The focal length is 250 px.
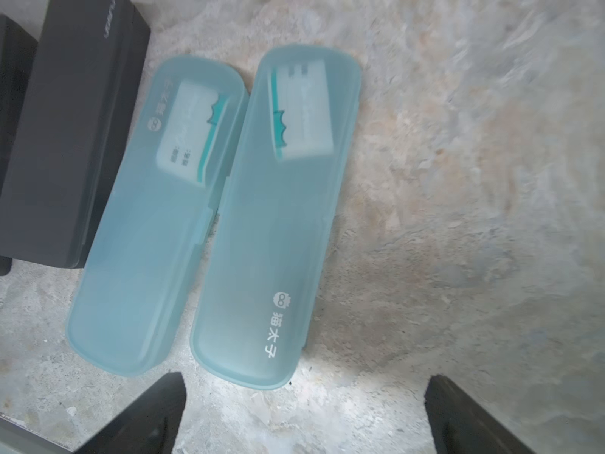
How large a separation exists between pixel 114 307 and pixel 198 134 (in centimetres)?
13.2

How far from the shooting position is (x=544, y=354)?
15.4cm

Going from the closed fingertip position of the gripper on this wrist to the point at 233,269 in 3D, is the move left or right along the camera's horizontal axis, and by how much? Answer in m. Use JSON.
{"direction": "left", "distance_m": 0.055}

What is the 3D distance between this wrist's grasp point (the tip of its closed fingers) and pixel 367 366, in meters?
0.091

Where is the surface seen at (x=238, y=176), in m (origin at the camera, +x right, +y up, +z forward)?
(-0.046, 0.034, 0.186)

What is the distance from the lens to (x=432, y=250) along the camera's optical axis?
0.172 meters

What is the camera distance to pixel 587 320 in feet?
0.503

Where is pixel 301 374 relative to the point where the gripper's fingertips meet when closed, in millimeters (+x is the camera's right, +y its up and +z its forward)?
(-7, -42, 81)

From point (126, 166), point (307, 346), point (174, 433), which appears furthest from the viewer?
point (126, 166)

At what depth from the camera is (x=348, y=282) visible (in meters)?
0.178

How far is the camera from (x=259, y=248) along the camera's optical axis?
0.178 meters

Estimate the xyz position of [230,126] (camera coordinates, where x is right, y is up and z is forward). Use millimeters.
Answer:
(-53, 69, 192)

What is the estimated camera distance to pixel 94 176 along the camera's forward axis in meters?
0.202

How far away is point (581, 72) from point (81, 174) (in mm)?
363

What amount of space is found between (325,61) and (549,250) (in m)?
0.192

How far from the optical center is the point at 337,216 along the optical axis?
0.186 meters

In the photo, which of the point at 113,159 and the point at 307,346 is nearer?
the point at 307,346

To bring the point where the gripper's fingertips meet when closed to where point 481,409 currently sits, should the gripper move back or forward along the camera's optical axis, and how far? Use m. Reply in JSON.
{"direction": "back", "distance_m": 0.017}

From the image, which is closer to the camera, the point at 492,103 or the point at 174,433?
the point at 174,433

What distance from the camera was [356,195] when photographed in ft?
0.610

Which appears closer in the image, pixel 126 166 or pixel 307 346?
pixel 307 346

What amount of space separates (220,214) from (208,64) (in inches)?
4.38

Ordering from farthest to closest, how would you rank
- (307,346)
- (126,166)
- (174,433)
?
(126,166), (307,346), (174,433)

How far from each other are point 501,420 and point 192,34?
353 mm

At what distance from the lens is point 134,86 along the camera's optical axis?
0.226 meters

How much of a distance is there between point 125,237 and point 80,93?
0.114 meters

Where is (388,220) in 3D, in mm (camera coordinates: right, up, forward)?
(61, 4, 180)
